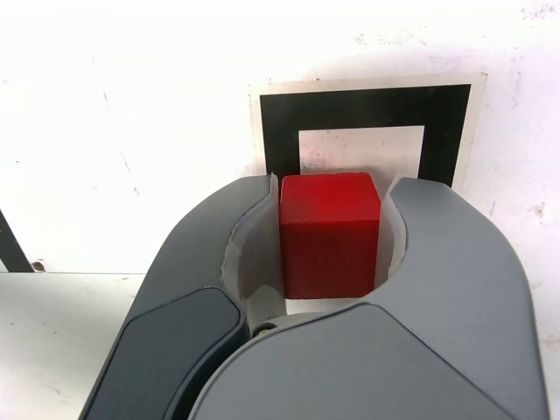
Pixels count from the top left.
Is pixel (475,142) nearer than 35 centimeters to the camera or not? True or false? True
Is pixel (90,79) nearer than 8.4 centimeters to the camera or not? True or false? False
Is pixel (367,45) nearer than 11 centimeters to the camera or not? True or false? False
Is pixel (403,138) nearer than 39 centimeters to the camera or not? True or false? True
Is pixel (165,81) nearer than 30 centimeters to the camera or not? True or false? True
